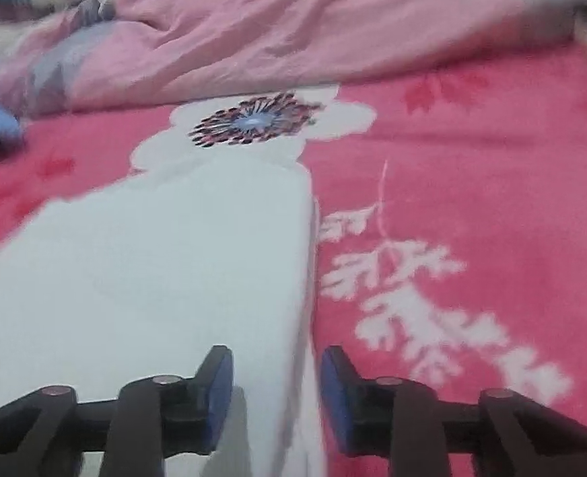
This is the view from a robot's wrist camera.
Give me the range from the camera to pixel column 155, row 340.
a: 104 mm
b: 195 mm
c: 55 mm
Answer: b
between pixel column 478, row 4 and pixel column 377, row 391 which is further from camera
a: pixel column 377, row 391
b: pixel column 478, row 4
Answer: b
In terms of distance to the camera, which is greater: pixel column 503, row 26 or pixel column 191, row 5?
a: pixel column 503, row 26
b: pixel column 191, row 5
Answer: b
